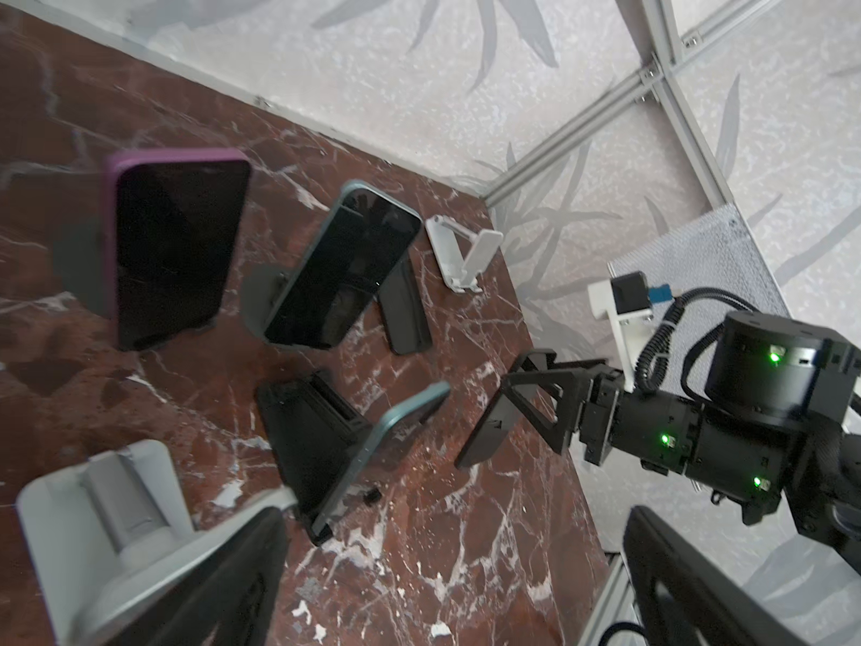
Q1. After the wrist spins the camera 180 degrees about its viewing axis, where does the purple-edged phone seen at (177, 252) appear, left or right? Format: JSON
A1. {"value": "right"}

Q2. If the purple-edged phone seen at (177, 252) were slid straight up to the top edge of the photo, would it still be in the right half? Format: JSON
A2. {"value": "no"}

